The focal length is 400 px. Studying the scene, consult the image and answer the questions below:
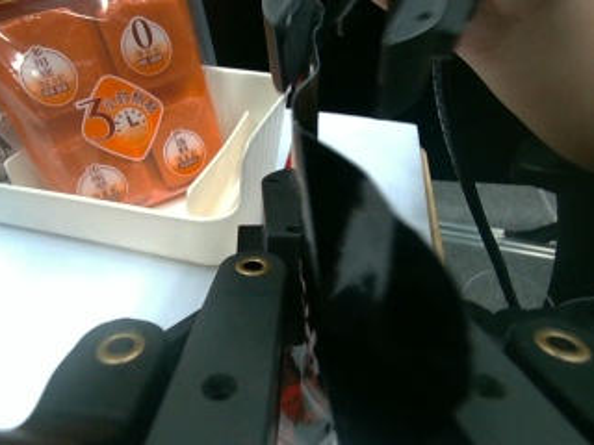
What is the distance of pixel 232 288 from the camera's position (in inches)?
2.93

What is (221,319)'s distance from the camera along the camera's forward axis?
0.218ft

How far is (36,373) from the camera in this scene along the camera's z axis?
0.212 m

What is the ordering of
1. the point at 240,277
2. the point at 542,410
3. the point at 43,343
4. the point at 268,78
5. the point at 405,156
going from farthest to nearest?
1. the point at 405,156
2. the point at 268,78
3. the point at 43,343
4. the point at 240,277
5. the point at 542,410

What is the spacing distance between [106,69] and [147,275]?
142 mm

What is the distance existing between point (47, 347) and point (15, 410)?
0.037m

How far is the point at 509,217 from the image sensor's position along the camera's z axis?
4.808 ft

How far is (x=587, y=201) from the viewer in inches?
14.98

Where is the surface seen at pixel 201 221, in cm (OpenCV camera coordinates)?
(-5.7, -0.1, 23.8)

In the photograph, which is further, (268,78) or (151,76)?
(268,78)

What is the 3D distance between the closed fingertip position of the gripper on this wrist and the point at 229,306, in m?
0.044

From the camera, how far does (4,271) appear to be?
0.869ft

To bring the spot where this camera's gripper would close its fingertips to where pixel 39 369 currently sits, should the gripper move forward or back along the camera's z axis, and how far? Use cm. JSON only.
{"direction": "forward", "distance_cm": 10.6}

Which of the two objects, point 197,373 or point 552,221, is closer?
point 197,373

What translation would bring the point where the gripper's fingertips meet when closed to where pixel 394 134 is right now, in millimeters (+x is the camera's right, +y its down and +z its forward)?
(109, -93, 345)

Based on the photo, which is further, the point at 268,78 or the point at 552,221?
the point at 552,221

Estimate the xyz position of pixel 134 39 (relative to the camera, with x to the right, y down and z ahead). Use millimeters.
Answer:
(-111, -125, 267)

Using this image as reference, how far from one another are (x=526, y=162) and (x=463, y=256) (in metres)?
0.984

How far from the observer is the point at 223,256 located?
0.267 meters

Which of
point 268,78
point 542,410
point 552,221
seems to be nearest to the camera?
point 542,410

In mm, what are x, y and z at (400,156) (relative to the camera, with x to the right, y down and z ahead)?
(104, -67, 416)

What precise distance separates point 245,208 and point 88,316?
120mm

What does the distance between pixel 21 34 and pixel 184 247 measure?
0.162 m

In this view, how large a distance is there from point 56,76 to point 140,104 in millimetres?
55

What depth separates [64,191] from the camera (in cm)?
26.7

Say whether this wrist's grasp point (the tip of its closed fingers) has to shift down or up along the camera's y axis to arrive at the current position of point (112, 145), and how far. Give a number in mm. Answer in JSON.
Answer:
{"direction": "up", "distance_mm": 50}

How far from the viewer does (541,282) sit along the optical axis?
1.269m
